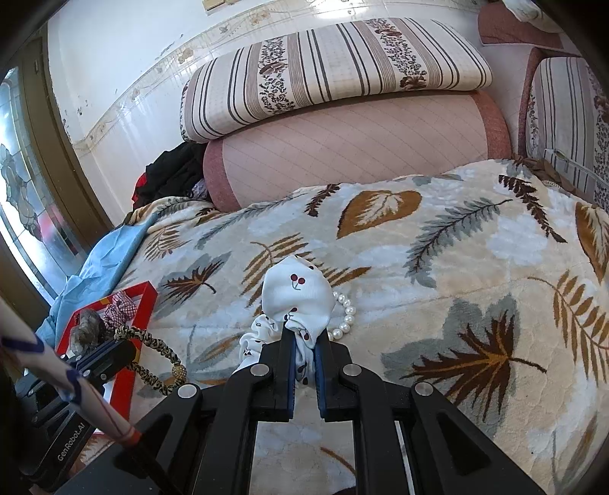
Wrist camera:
[request] Which lies at a shorter distance from the camera: the surface at x=141, y=201 or the surface at x=158, y=318?
[reply] The surface at x=158, y=318
[request] Which lies at a shorter distance from the camera: the surface at x=451, y=286 or the surface at x=180, y=340?
[reply] The surface at x=451, y=286
[request] Which lies at a shorter distance from the camera: the surface at x=200, y=186 or the surface at x=279, y=85?
[reply] The surface at x=279, y=85
[request] Tell me how far into the scene the surface at x=345, y=352 sits, measured from the camera. [cm]
[reply] 9.1 centimetres
